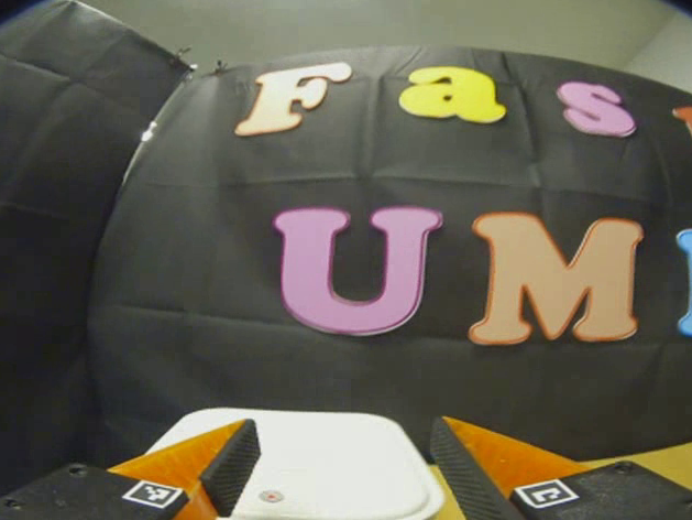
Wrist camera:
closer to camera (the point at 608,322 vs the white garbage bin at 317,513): The white garbage bin at 317,513.
